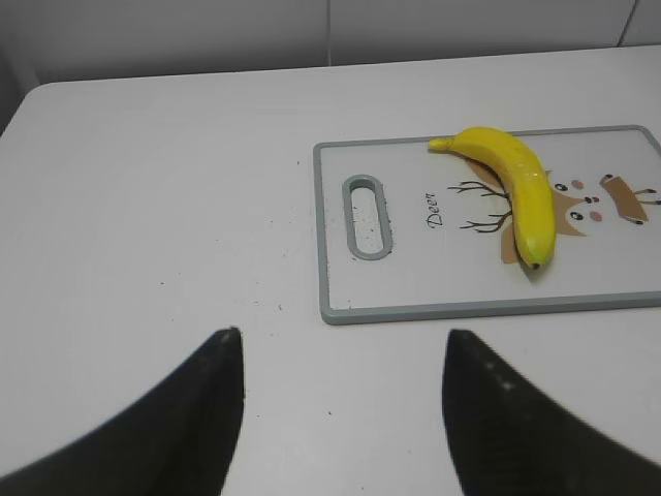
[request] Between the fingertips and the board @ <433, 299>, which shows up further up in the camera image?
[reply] The board @ <433, 299> is further up in the camera image.
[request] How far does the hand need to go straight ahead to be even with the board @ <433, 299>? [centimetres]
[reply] I'd say 28.0 centimetres.
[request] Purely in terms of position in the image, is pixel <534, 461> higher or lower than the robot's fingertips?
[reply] Pixel <534, 461> is lower in the image.
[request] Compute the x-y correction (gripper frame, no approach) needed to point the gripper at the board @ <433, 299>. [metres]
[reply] Shift 0.080 metres right and 0.129 metres down.
